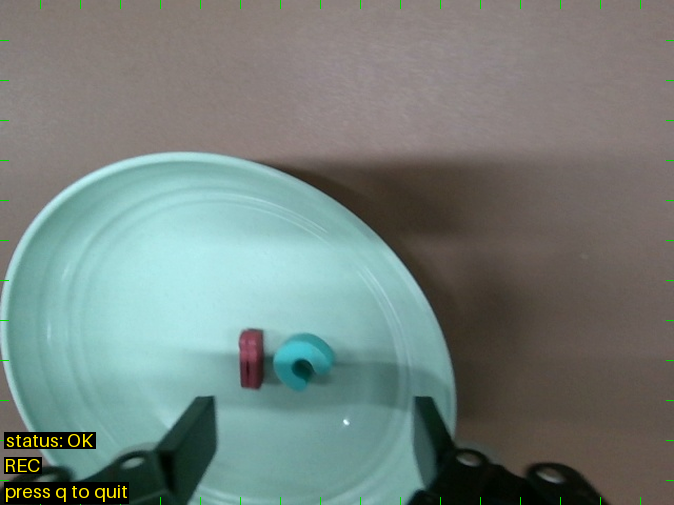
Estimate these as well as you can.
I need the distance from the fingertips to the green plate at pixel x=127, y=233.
10.8 cm
